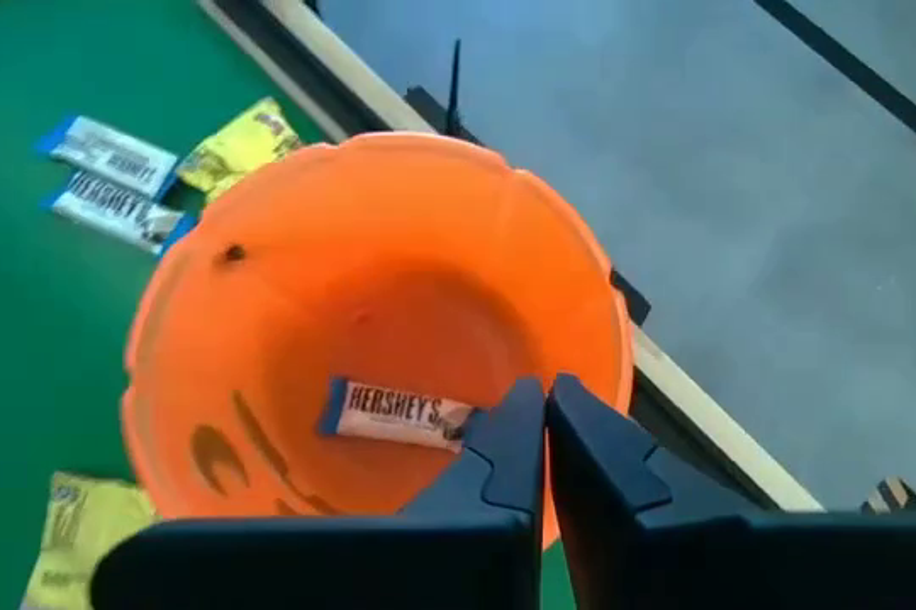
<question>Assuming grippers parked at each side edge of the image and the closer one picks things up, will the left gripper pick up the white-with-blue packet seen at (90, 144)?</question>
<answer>yes</answer>
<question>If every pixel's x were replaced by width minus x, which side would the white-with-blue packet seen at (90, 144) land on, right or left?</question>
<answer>right</answer>
